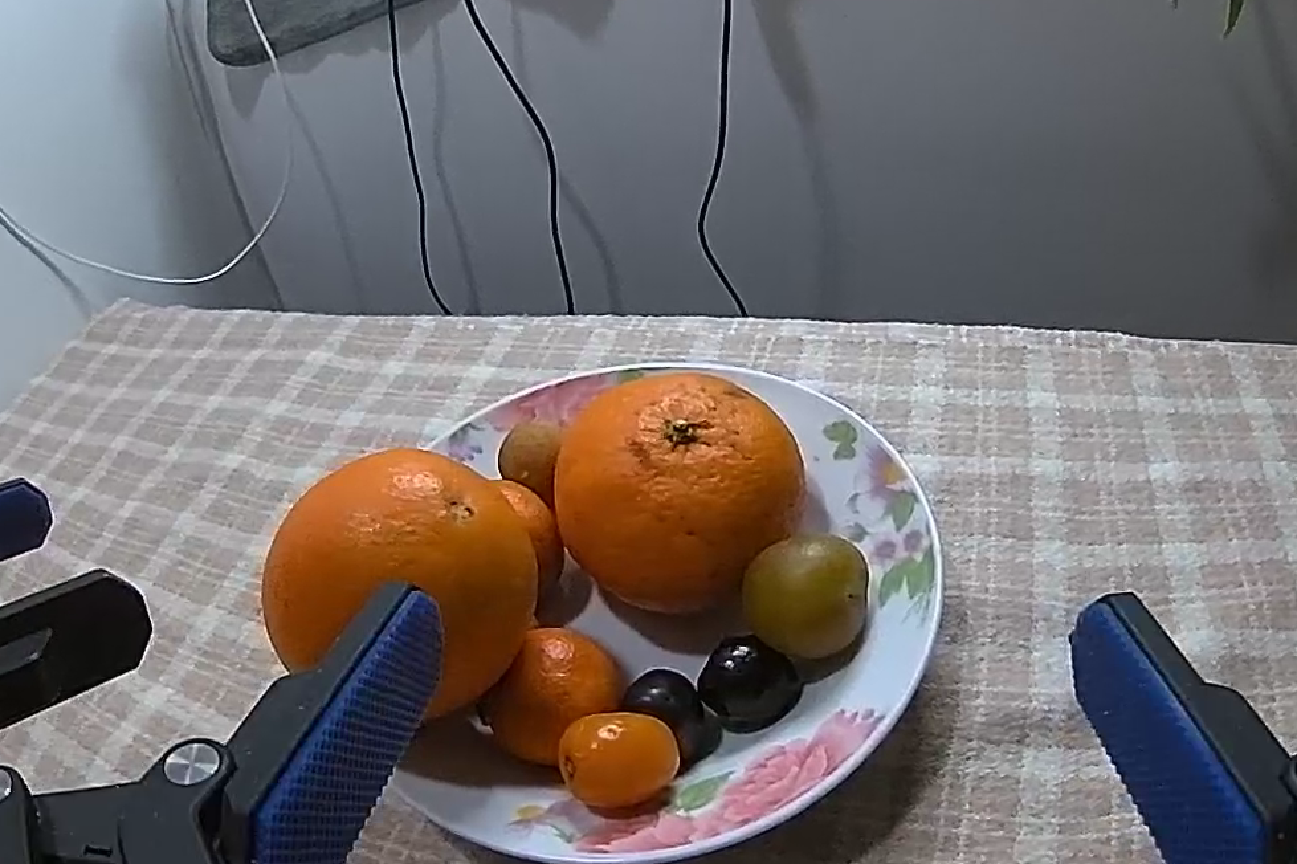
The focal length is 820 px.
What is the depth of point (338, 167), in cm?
56.1
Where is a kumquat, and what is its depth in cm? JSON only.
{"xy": [618, 759], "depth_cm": 16.7}
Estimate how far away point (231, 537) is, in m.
0.28
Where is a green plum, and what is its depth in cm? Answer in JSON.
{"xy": [807, 594], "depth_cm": 19.8}
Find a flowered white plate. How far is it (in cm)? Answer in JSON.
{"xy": [900, 594], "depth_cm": 21.0}
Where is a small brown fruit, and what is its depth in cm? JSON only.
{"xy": [531, 448], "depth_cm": 24.8}
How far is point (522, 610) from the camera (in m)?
0.18
